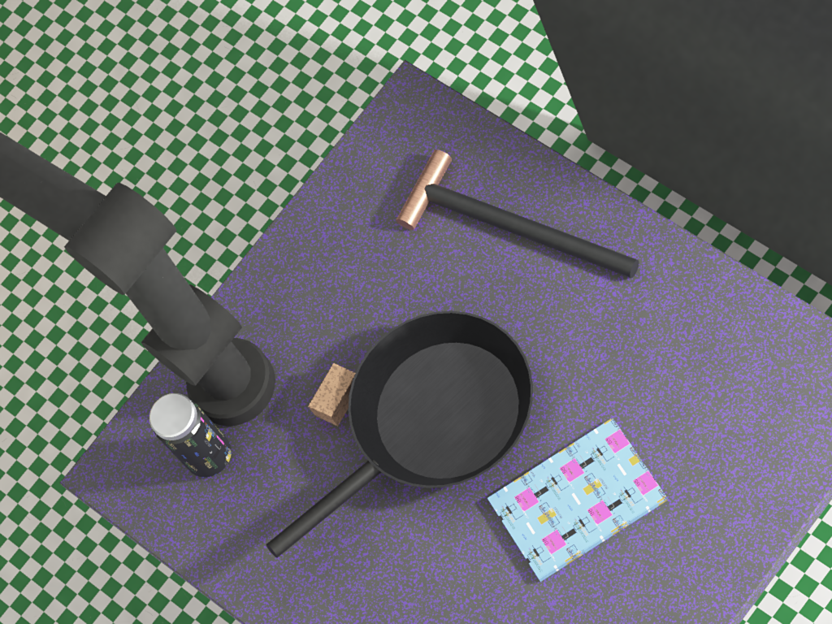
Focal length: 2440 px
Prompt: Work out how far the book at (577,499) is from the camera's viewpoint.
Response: About 3.01m

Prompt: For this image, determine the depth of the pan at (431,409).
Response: About 3.12m

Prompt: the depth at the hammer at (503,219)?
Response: About 3.18m

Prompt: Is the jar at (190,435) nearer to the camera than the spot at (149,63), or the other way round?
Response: The jar at (190,435)

